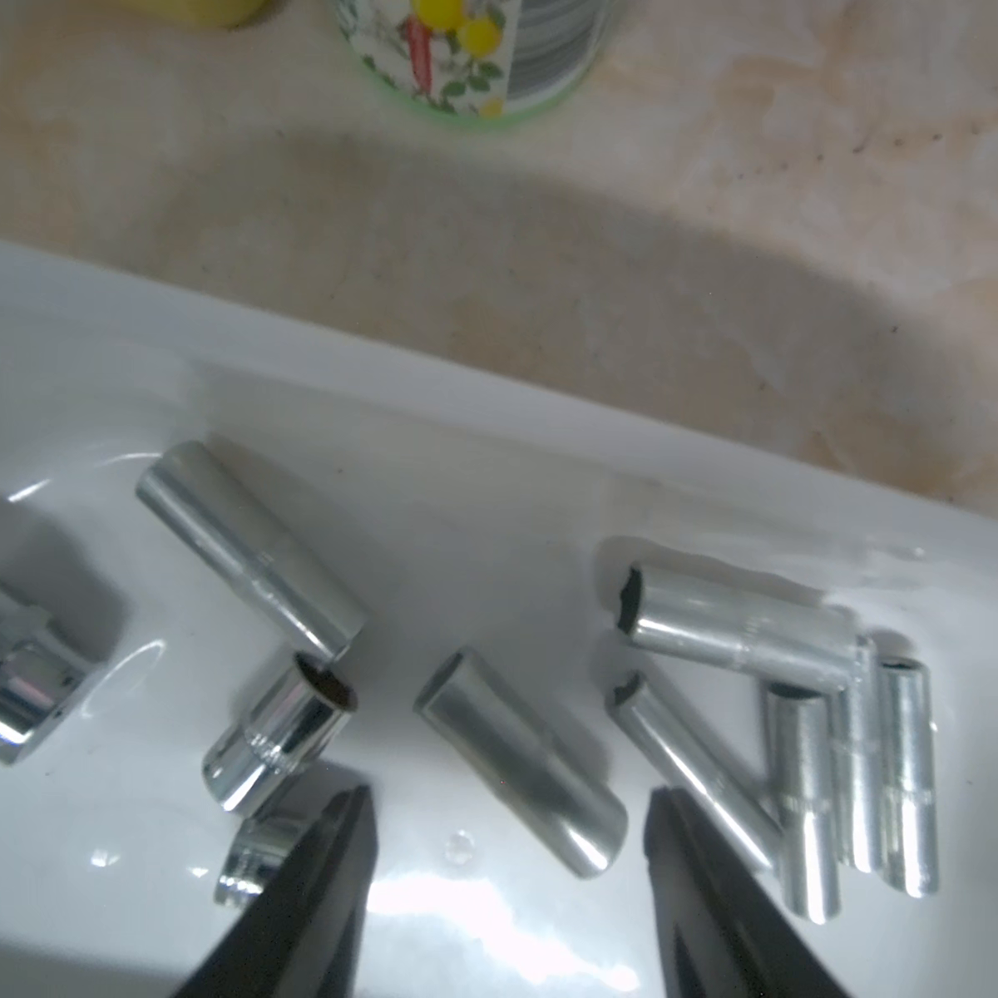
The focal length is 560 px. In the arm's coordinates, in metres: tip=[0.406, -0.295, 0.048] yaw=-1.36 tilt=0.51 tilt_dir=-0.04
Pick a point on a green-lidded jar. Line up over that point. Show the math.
Green-lidded jar: pixel (482, 60)
Spot straight below the gripper: (511, 762)
Gap right in the image ≈ -0.006 m
Gap up in the image ≈ 0.128 m
Image right, in the arm's axes = (cos(yaw), sin(yaw)) = (cos(-1.36), sin(-1.36)) = (0.209, -0.978)
Image up, in the arm's axes = (-sin(yaw), cos(yaw)) = (0.978, 0.209)
Move = gap right × image right + gap up × image up = -0.006 × (0.209, -0.978) + 0.128 × (0.978, 0.209) = (0.124, 0.033) m
New position = tip + move = (0.406, -0.295) + (0.124, 0.033) = (0.530, -0.262) m
Distance to move = √(0.124² + 0.033²) = 0.128 m
Lined up already (within 0.02 m)? 0.128 ≥ 0.02, so no
